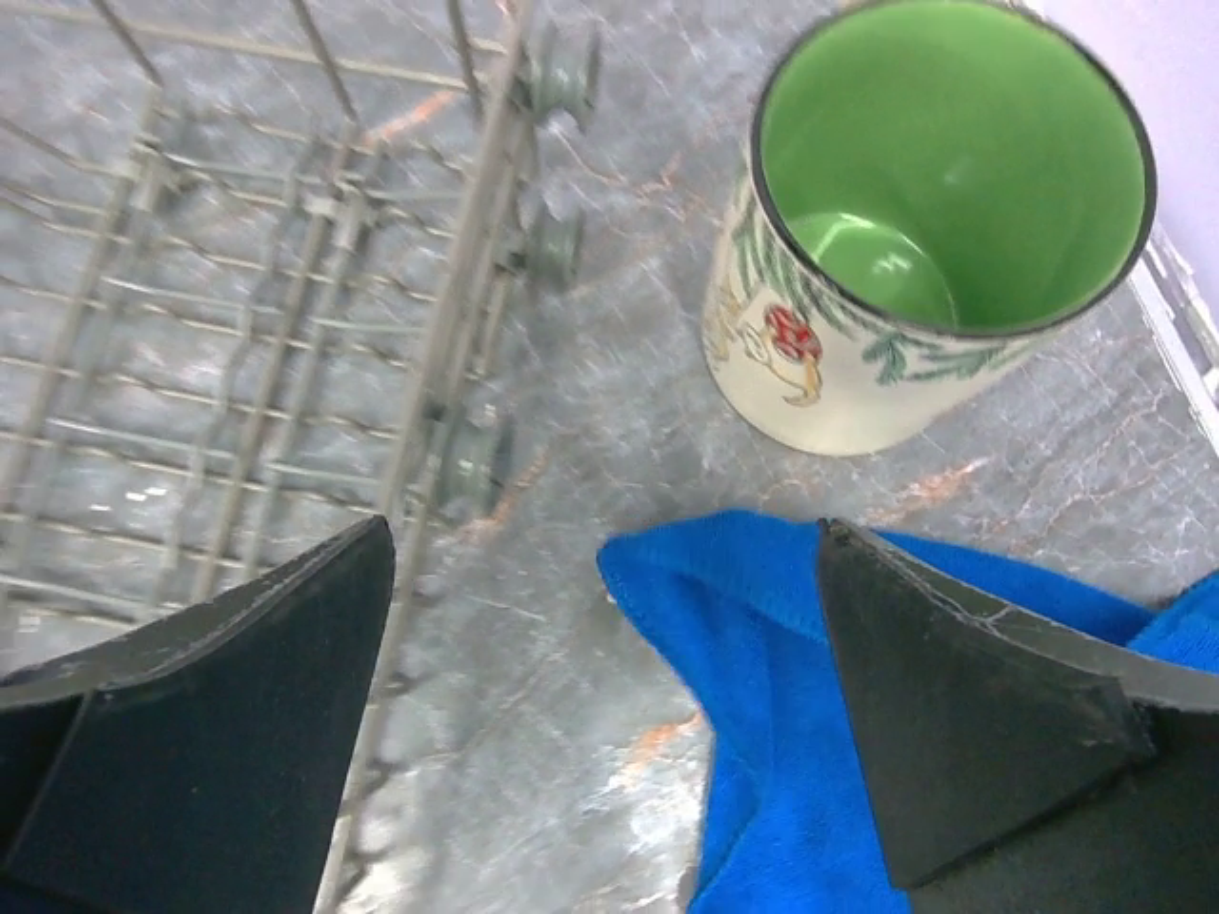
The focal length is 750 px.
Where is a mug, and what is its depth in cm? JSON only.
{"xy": [945, 191], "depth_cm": 24.5}
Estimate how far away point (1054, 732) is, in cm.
7.1
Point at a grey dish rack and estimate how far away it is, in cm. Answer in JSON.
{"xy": [259, 280], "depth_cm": 29.4}
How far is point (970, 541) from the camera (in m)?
0.271
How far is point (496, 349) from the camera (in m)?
0.290
